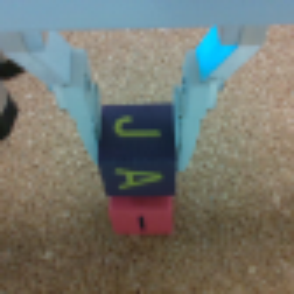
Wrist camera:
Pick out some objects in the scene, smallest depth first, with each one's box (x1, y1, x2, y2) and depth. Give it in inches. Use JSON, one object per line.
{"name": "red block", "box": [108, 196, 172, 234], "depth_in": 7.8}
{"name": "black round object", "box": [0, 94, 18, 140], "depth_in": 10.3}

